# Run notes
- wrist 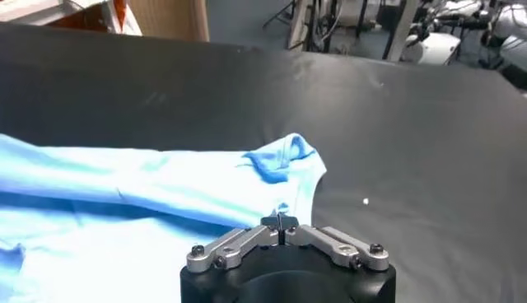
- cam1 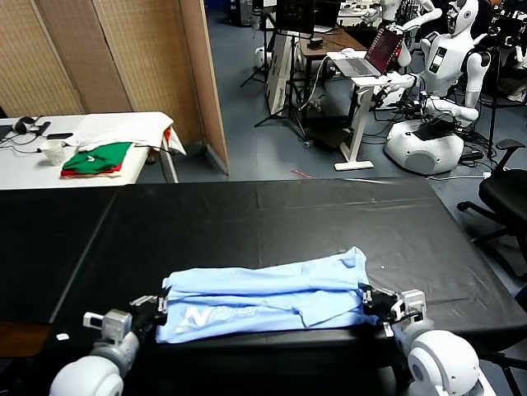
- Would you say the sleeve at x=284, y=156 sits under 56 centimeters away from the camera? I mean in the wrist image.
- Yes.
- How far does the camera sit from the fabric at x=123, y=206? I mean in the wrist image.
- ~25.4 centimeters.
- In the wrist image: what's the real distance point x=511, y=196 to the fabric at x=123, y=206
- ~40.2 centimeters.
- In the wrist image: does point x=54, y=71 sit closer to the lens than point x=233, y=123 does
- No.
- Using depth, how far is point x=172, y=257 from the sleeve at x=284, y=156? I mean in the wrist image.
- ~14.9 centimeters.
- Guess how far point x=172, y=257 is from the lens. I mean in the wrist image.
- ~24.7 centimeters.
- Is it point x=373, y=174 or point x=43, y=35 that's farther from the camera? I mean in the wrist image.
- Point x=43, y=35.
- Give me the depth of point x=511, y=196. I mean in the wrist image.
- ~29.1 centimeters.
